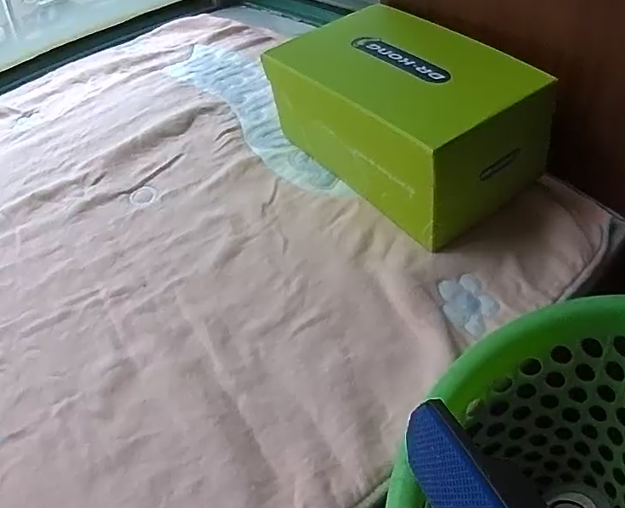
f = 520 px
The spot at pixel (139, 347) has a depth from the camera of 31.8 cm.
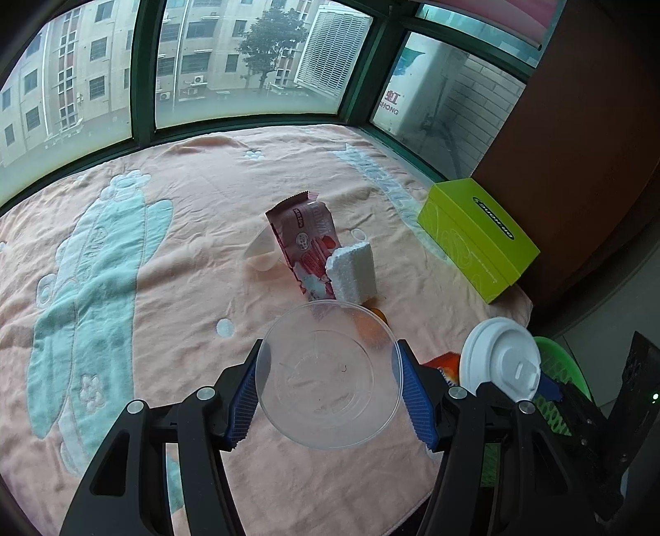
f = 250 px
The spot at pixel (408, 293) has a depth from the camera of 33.5 cm.
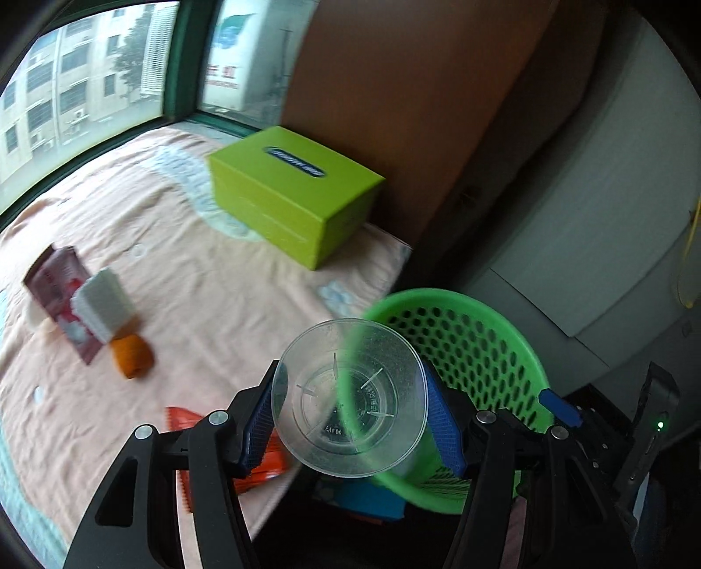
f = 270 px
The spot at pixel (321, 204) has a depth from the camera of 28.3 cm.
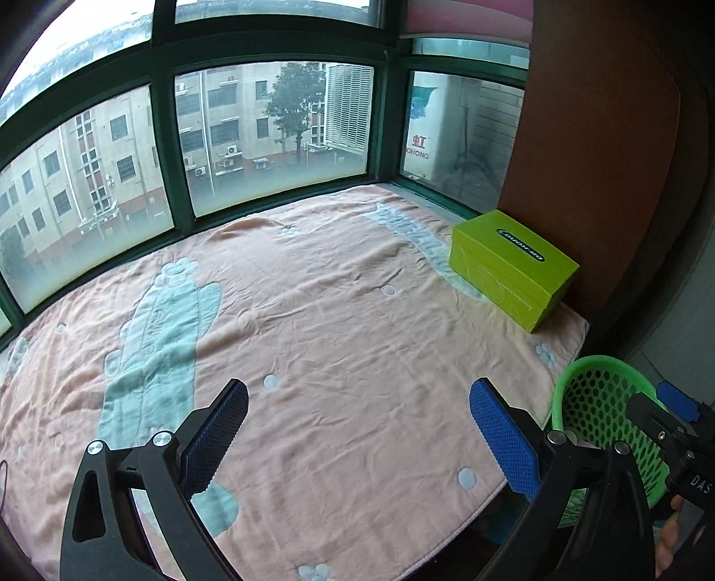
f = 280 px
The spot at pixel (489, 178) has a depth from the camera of 108.0 cm.
